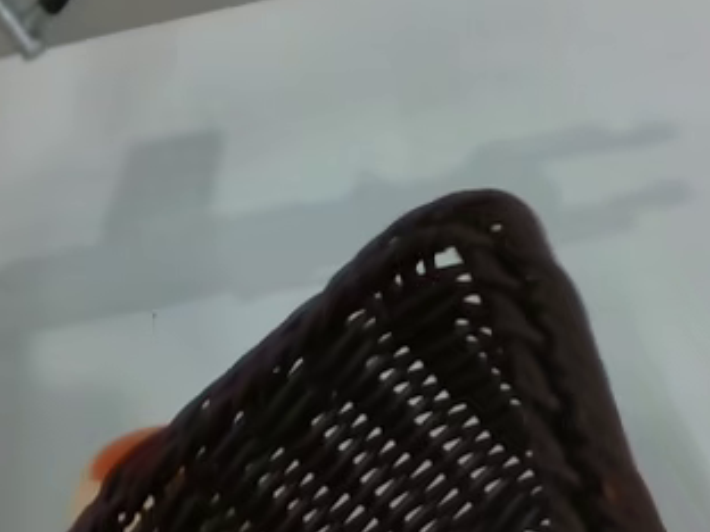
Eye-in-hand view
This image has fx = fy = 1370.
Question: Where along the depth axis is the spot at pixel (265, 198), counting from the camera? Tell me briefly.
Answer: From the lens, the spot at pixel (265, 198) is about 67.4 cm away.

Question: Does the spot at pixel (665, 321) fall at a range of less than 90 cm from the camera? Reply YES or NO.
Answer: YES

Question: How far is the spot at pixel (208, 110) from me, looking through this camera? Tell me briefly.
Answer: Seen from the camera, the spot at pixel (208, 110) lies at a depth of 75.8 cm.

